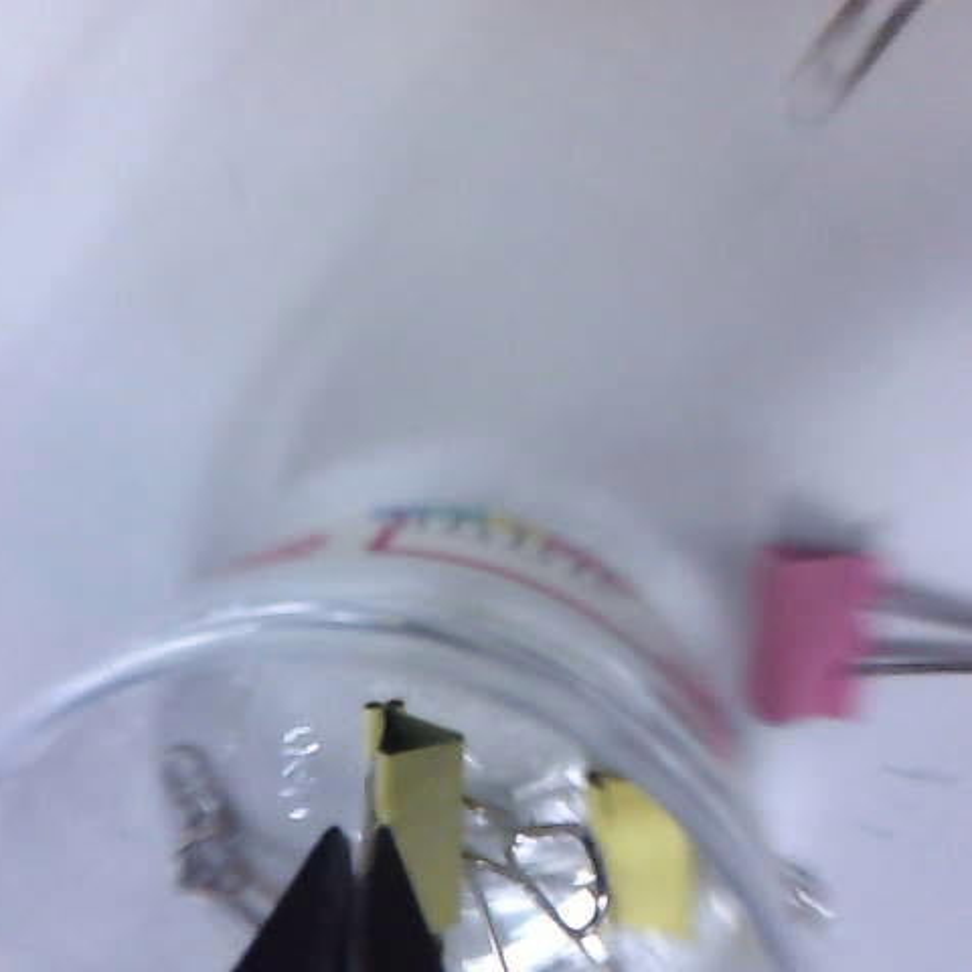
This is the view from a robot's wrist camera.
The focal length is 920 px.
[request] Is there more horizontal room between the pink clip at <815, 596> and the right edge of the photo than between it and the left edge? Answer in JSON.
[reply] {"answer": "no"}
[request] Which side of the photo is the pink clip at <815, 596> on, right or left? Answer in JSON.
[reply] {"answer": "right"}
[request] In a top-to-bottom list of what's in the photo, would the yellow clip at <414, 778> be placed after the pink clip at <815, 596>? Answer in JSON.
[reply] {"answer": "yes"}
